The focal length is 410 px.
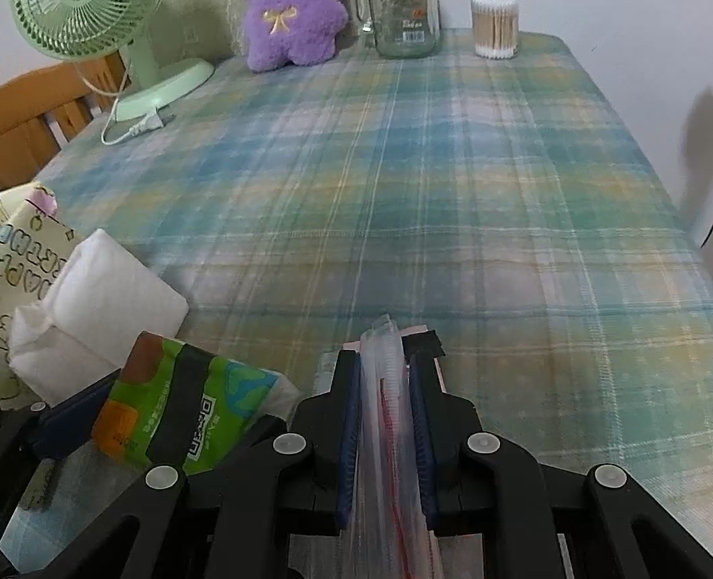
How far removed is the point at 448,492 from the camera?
0.236 ft

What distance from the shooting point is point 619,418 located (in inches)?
5.60

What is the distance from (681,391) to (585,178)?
0.16 meters

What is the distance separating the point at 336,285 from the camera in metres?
0.22

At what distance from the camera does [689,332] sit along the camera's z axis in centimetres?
15.6

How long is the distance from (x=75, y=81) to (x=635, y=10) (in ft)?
3.17

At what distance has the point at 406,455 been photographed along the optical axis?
110 millimetres

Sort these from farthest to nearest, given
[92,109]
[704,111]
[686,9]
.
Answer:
1. [92,109]
2. [704,111]
3. [686,9]

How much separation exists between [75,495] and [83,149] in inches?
18.69

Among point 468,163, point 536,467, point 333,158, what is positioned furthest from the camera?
point 333,158

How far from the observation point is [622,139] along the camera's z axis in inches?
10.46

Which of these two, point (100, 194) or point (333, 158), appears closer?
point (333, 158)

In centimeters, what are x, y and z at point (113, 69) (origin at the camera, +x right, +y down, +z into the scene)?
(-44.4, -38.0, 56.5)

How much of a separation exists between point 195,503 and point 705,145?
833 millimetres

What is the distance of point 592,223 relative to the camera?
21.4 cm

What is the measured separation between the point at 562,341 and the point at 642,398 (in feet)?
0.15

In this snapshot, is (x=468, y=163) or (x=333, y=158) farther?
(x=333, y=158)

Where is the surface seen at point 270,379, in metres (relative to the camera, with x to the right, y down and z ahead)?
(-0.028, 0.030, 0.132)

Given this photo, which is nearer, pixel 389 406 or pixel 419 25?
pixel 389 406

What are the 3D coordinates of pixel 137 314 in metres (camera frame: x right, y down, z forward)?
(-0.111, 0.014, 0.188)

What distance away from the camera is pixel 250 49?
0.46 metres

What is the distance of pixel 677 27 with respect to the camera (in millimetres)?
374

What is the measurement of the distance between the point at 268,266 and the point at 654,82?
2.078 feet
